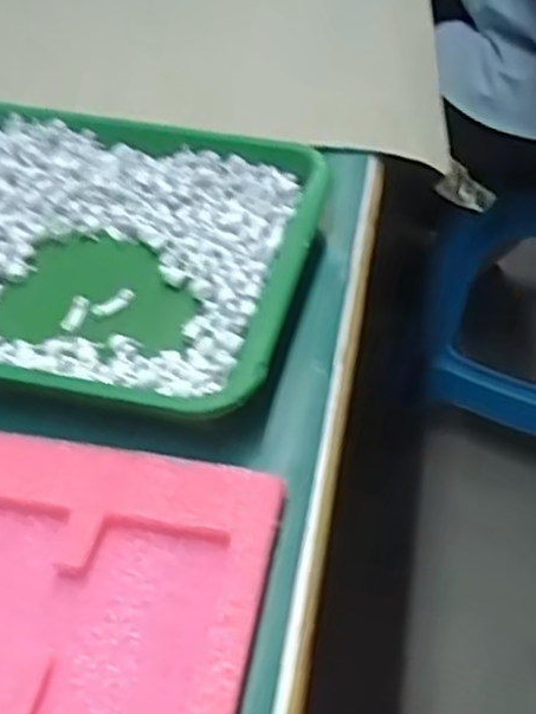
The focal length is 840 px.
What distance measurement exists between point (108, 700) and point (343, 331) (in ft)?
0.56

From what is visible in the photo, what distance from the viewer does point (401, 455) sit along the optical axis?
1213mm

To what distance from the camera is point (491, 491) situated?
121.7 centimetres

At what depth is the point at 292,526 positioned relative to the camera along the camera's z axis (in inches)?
11.45

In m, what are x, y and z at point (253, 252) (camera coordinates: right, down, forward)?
(-0.006, -0.045, 0.360)

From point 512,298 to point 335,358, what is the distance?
3.621 feet

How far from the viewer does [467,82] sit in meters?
0.81

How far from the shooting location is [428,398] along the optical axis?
1179 millimetres

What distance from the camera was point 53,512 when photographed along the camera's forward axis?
28.5 centimetres

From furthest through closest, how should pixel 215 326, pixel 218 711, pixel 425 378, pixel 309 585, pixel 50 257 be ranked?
pixel 425 378
pixel 50 257
pixel 215 326
pixel 309 585
pixel 218 711

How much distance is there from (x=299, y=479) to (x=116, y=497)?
0.07m

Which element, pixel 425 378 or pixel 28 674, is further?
pixel 425 378

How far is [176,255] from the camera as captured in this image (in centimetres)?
37.1

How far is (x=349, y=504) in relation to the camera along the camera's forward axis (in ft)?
3.98

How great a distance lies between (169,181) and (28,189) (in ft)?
0.21

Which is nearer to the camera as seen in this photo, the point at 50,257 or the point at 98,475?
the point at 98,475

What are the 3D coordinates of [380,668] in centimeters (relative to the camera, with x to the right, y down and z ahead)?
(15.7, 43.3, 116.7)

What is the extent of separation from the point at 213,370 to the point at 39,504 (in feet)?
0.26

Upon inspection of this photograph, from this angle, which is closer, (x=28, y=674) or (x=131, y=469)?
(x=28, y=674)

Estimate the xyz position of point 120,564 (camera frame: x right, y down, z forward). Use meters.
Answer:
(-0.048, 0.067, 0.277)

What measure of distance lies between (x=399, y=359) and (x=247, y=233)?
0.79 m

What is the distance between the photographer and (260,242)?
1.203ft

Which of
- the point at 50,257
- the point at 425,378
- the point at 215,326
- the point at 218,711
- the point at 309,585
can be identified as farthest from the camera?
the point at 425,378
